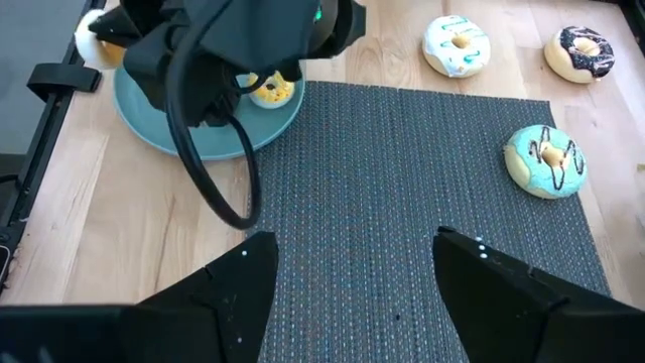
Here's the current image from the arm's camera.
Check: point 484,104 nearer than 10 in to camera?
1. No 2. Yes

1

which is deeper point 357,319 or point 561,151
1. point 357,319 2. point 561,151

2

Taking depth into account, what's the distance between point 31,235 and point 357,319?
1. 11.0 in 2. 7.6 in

1

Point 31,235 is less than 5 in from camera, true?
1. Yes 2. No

2

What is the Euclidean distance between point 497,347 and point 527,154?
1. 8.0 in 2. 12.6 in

2

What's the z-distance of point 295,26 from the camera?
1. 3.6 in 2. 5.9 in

2

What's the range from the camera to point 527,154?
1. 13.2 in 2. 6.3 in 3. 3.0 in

1

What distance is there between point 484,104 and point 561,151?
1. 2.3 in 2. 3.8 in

2

